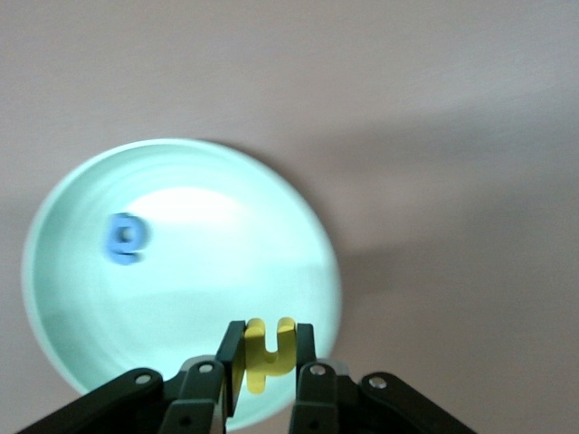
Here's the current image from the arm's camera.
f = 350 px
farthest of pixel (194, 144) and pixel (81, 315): pixel (81, 315)
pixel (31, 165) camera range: 23.7cm
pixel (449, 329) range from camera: 24.5cm
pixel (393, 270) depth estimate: 23.9cm
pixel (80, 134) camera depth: 23.1cm
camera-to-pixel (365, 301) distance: 24.4cm
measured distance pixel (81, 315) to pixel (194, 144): 14.9cm
